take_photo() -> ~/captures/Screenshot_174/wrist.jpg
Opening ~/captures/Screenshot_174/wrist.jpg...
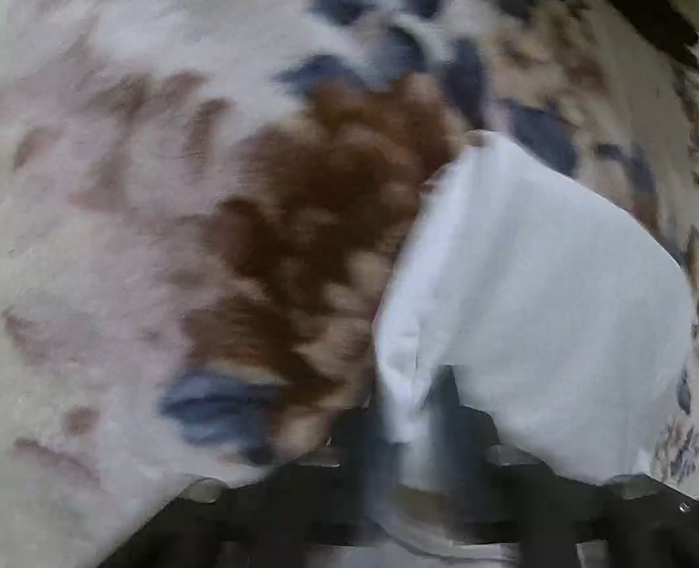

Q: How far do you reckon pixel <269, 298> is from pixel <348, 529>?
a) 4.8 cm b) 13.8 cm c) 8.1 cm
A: c
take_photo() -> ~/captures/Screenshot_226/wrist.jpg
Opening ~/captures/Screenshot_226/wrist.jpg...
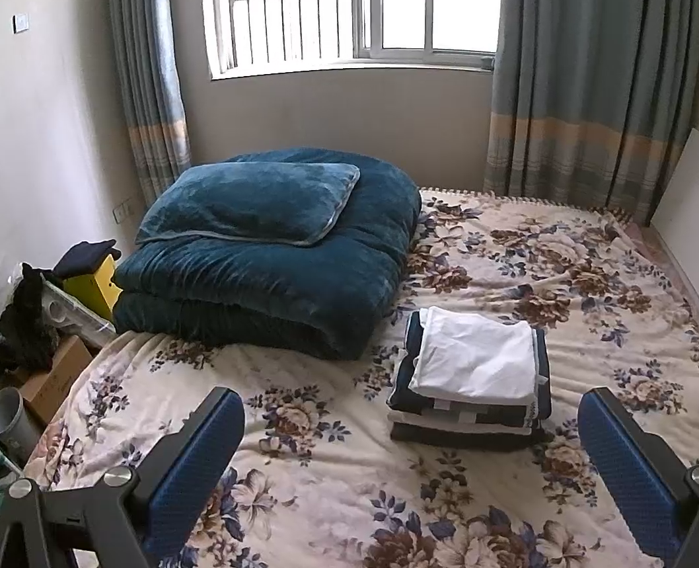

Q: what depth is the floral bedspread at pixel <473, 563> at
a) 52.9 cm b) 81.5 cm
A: a
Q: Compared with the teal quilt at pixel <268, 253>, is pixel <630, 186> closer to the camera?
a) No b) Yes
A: a
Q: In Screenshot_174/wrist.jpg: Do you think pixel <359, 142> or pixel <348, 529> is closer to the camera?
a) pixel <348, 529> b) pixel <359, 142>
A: a
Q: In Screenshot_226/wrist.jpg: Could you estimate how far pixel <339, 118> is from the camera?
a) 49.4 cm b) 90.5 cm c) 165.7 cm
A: c
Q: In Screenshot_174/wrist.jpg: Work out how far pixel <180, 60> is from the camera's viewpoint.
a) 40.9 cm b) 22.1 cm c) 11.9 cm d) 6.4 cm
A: c
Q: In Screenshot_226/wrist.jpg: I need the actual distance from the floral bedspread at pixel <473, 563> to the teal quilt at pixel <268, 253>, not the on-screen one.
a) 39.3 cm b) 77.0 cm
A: b
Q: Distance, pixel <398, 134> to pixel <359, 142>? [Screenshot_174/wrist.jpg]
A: 1.8 cm
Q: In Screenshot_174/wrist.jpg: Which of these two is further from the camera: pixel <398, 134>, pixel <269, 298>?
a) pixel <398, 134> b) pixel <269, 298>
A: a
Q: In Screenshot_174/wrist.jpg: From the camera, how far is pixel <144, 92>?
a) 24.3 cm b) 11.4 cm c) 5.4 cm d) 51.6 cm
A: b
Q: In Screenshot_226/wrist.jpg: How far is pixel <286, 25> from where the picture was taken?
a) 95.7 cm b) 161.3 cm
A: b
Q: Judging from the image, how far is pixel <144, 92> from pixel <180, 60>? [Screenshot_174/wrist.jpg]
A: 1.8 cm
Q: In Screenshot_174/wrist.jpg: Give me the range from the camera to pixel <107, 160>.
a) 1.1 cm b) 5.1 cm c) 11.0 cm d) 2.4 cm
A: c
